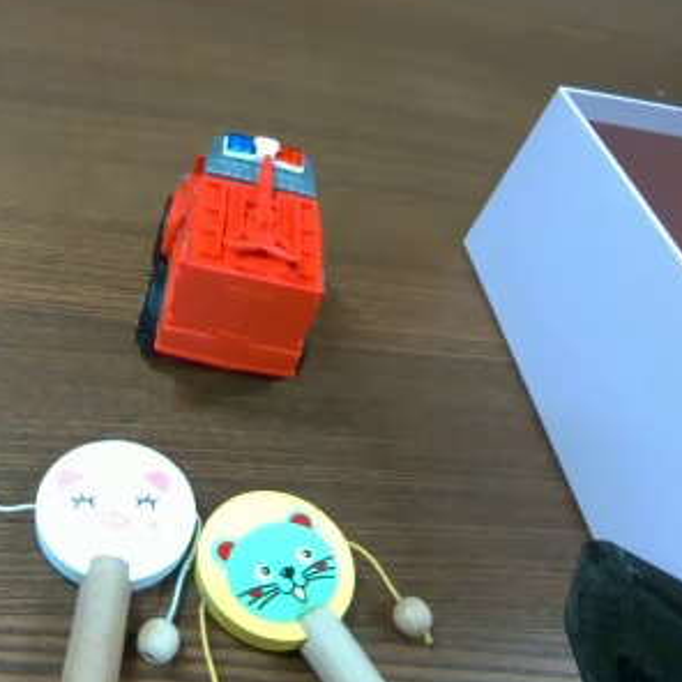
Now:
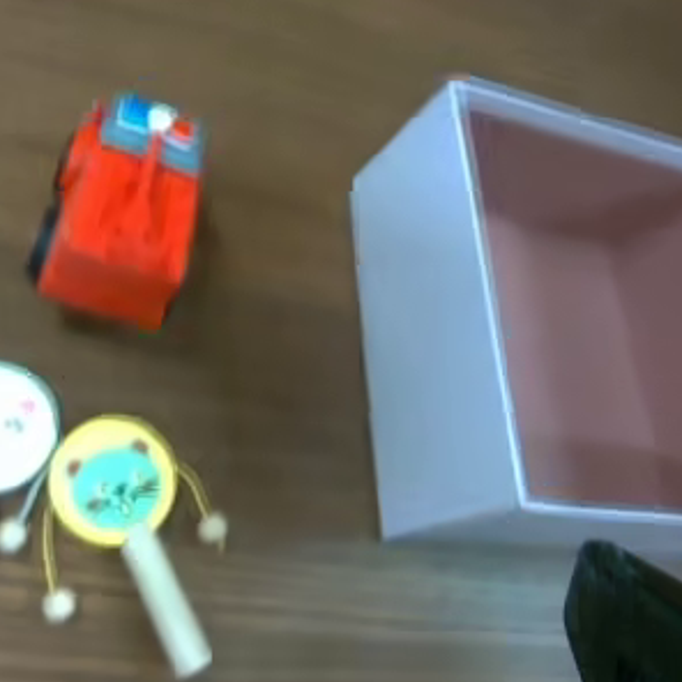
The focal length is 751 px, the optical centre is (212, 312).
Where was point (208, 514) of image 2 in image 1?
[402, 597]
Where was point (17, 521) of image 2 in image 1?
[165, 621]
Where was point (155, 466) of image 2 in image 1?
[325, 541]
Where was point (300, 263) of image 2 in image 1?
[433, 318]
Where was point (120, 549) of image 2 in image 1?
[301, 645]
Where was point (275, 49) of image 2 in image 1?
[353, 132]
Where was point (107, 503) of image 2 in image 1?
[274, 588]
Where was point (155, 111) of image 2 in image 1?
[261, 140]
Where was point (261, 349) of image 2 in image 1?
[413, 407]
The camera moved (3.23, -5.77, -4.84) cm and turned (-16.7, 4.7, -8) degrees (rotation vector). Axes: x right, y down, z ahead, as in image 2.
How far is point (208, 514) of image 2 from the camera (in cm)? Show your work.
Match in image 1: (402, 597)
Lens distortion: small
Without the rotation = (402, 597) rotated by (16.7, -4.7, 8) degrees = (304, 381)
Parallax in y = 381 - 514 = -133 px
Pixels from centre = 381 - 312 = 69 px
Depth = (focal length · move down - pixels from centre · move ahead) / parallax = (751 · (-5.77) - 69 · (-4.84)) / (-133) = (-4333.27 - (-333.96)) / (-133) = -3999.31 / (-133) = 30.1 cm
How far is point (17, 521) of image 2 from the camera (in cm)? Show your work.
Match in image 1: (165, 621)
Lens distortion: small
Without the rotation = (165, 621) rotated by (16.7, -4.7, 8) degrees = (83, 376)
Parallax in y = 376 - 521 = -145 px
Pixels from centre = 376 - 312 = 64 px
Depth = (focal length · move down - pixels from centre · move ahead) / parallax = (751 · (-5.77) - 64 · (-4.84)) / (-145) = (-4333.27 - (-309.76)) / (-145) = -4023.51 / (-145) = 27.7 cm
